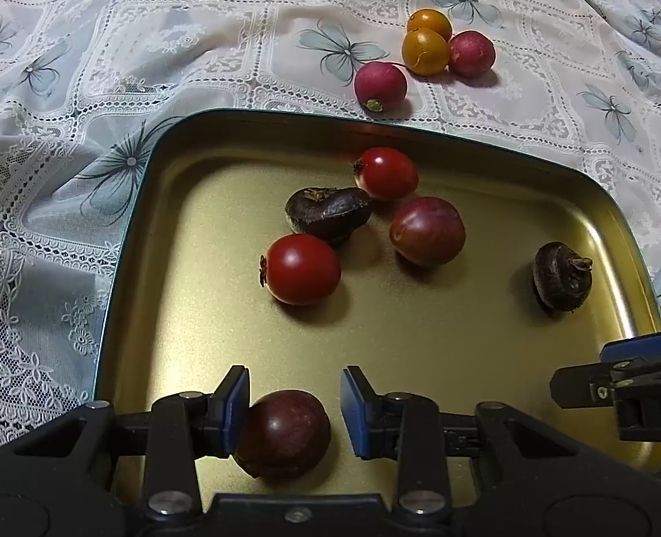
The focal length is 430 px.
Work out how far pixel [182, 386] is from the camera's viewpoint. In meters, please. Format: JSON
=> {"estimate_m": 0.184}
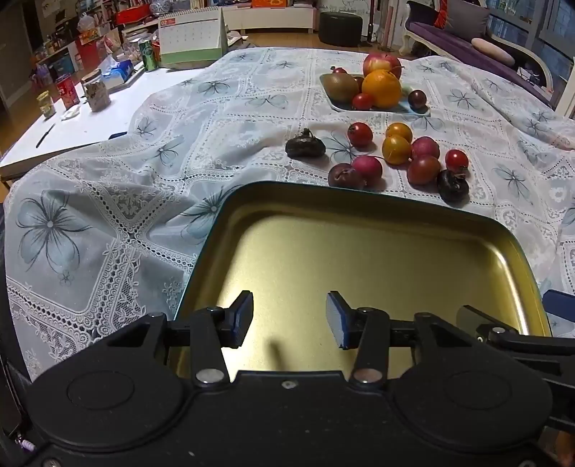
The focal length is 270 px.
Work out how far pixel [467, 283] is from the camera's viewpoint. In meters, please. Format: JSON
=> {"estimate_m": 0.220}
